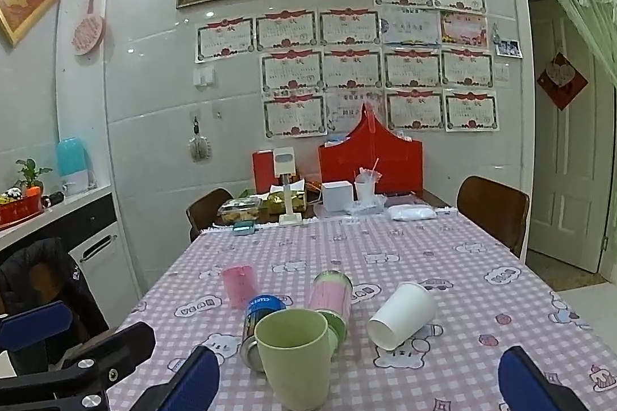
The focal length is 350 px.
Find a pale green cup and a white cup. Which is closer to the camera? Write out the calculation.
Pale green cup: at (306, 382), depth: about 35.2 cm
White cup: at (410, 308), depth: about 48.2 cm
Comparison: 35.2 < 48.2
Answer: pale green cup
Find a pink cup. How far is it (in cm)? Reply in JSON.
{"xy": [240, 282], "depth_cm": 58.6}
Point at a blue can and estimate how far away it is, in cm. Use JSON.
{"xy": [259, 306], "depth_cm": 48.7}
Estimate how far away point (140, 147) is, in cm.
141.9
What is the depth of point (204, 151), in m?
1.471
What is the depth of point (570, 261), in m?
2.337
